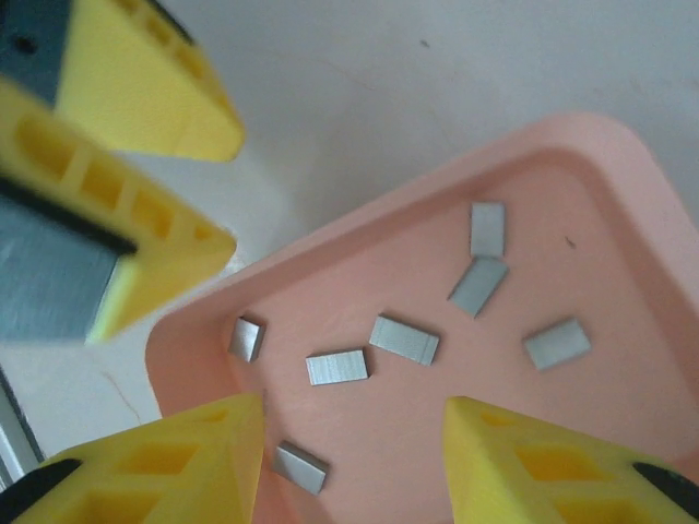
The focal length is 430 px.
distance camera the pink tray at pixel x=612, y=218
14.8 centimeters

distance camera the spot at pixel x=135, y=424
21.8 centimeters

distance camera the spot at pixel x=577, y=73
15.5 centimeters

